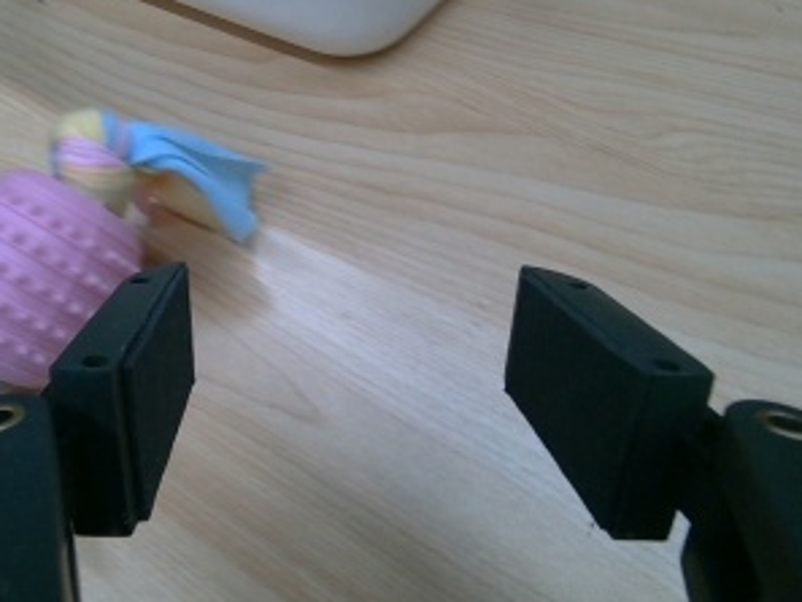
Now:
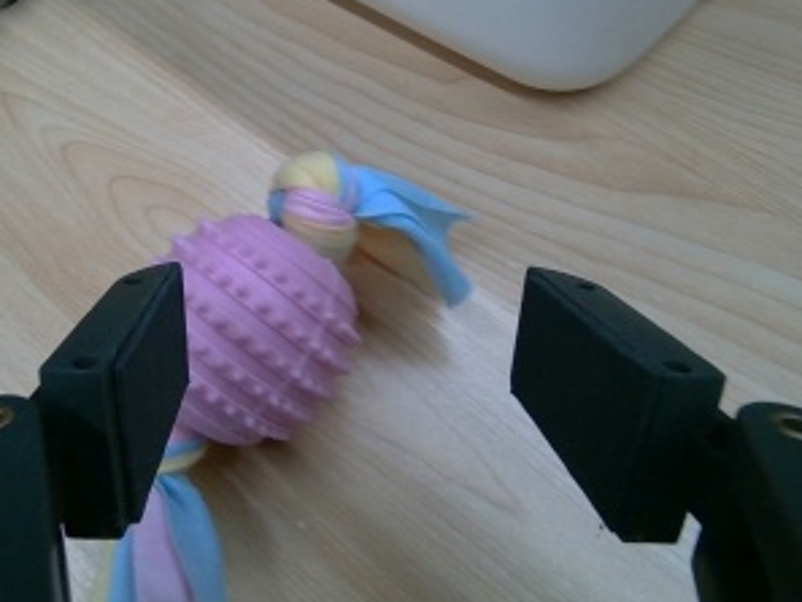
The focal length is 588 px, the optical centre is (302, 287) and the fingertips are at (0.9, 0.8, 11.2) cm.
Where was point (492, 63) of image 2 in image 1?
[289, 36]
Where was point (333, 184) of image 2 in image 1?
[97, 133]
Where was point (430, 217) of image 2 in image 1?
[218, 165]
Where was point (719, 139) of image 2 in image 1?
[498, 80]
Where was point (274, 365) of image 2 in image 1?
[53, 301]
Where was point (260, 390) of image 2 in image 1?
[43, 325]
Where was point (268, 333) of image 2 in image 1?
[44, 272]
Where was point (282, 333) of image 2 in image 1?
[58, 271]
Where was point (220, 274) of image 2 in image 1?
out of view
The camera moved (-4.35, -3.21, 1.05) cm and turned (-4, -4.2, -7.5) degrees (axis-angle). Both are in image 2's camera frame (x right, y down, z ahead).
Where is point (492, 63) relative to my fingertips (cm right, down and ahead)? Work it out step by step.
Same point in image 1: (289, 36)
Lens distortion: small
Without the rotation = (289, 36) rotated by (4, 4.2, 7.5) degrees = (369, -12)
Shift in x = 369 − 492 = -123 px
Pixels from centre = 369 − 302 = 67 px
Depth = (focal length × move right − pixels from centre × move ahead) / shift = (588 × (-4.35) − 67 × 1.05) / (-123) = (-2557.8 − 70.35) / (-123) = -2628.15 / (-123) = 21.4 cm
Right of the camera = (x − centre x) × depth / focal length = (492 − 302) × 21.4 / 588 = 6.9 cm
Down from the camera = (y − centre y) × depth / focal length = (63 − 287) × 21.4 / 588 = -8.2 cm
From the fingertips = (right, down, depth) − fingertips = (6.9, -8.2, 21.4) − (0.9, 0.8, 11.2) = (6.0, -9.0, 10.2) cm
Would the fingertips close on that exact spot? no
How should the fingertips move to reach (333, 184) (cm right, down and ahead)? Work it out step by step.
Same point in image 1: (97, 133)
Lens distortion: small
Without the rotation = (97, 133) rotated by (4, 4.2, 7.5) degrees = (164, 69)
Shift in x = 164 − 333 = -169 px
Pixels from centre = 164 − 302 = -138 px
Depth = (focal length × move right − pixels from centre × move ahead) / shift = (588 × (-4.35) − (-138) × 1.05) / (-169) = (-2557.8 − (-144.9)) / (-169) = -2412.9 / (-169) = 14.3 cm
Right of the camera = (x − centre x) × depth / focal length = (333 − 302) × 14.3 / 588 = 0.8 cm
Down from the camera = (y − centre y) × depth / focal length = (184 − 287) × 14.3 / 588 = -2.5 cm
From the fingertips = (right, down, depth) − fingertips = (0.8, -2.5, 14.3) − (0.9, 0.8, 11.2) = (-0.1, -3.3, 3.1) cm
Would the fingertips close on that exact spot? no
